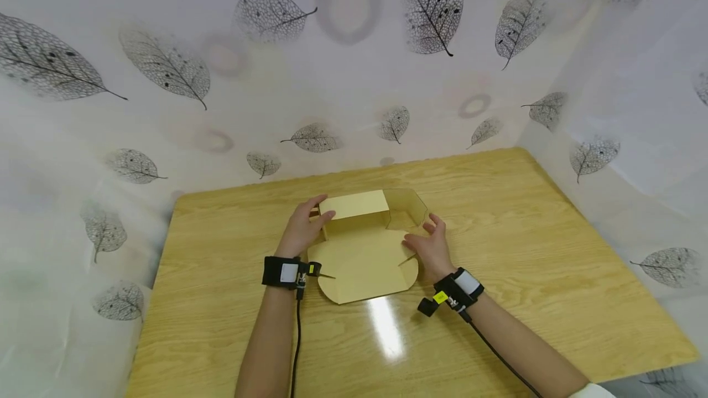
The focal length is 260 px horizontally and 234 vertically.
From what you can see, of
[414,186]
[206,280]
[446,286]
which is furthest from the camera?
[414,186]

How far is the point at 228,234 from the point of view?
24.17 inches

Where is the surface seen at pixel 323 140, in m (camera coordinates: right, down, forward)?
(-0.073, -0.153, 0.615)

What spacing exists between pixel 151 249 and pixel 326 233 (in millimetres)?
390

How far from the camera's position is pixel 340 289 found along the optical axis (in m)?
0.53

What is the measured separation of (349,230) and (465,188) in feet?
1.08

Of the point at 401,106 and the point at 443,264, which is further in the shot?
the point at 401,106

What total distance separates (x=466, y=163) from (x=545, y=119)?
8.49 inches

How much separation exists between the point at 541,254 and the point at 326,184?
0.54 m

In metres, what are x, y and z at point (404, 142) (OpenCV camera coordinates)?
(0.126, -0.160, 0.660)

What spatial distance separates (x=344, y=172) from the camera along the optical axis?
736 mm

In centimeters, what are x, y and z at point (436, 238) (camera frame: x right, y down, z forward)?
(15.7, 8.4, 50.3)

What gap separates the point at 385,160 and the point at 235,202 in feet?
1.38

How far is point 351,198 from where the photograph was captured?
55.2 cm

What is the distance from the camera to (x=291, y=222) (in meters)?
0.50

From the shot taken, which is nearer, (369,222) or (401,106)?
(401,106)

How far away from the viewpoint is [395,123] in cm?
59.6

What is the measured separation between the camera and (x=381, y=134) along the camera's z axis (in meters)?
0.62

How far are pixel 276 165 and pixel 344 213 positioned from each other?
245 millimetres

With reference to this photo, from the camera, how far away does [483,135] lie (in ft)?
2.29

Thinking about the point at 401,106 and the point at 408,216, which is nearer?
the point at 401,106

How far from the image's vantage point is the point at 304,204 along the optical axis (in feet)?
1.70

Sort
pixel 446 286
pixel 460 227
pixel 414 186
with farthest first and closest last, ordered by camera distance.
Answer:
pixel 414 186 → pixel 460 227 → pixel 446 286
